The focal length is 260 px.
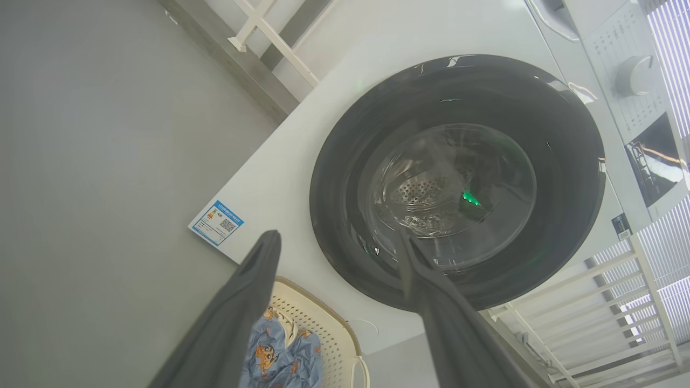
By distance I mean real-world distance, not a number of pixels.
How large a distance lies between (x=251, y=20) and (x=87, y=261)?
1.141 meters

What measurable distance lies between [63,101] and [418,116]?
741mm

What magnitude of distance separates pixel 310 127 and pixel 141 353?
0.453 metres

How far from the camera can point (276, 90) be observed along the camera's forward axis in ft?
3.990

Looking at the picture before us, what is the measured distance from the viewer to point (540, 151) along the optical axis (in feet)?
1.340

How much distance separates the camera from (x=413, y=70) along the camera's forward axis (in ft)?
1.200

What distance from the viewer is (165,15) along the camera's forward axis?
1.077 meters

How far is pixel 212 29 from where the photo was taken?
1.138 metres

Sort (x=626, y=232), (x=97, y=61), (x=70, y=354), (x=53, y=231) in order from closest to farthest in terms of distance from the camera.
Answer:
(x=70, y=354), (x=53, y=231), (x=626, y=232), (x=97, y=61)

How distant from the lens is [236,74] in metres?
1.169

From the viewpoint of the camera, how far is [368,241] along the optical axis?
52.9cm

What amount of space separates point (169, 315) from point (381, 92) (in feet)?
1.725

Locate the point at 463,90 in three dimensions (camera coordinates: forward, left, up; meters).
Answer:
(0.370, -0.165, 0.163)

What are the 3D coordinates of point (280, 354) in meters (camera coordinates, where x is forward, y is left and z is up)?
(0.497, 0.123, -0.281)

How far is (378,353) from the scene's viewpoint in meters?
0.854

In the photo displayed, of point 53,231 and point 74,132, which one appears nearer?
point 53,231

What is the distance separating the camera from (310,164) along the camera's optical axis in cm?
47.2

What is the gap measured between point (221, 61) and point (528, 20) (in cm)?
119.2

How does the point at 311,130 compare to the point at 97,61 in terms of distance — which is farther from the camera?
the point at 97,61

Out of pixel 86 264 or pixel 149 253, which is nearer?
pixel 86 264

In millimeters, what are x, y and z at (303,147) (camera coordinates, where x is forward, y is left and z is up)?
(458, 73, 101)

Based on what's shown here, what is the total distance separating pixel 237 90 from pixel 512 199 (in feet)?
3.734

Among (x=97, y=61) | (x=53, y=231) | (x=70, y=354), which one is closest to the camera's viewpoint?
(x=70, y=354)
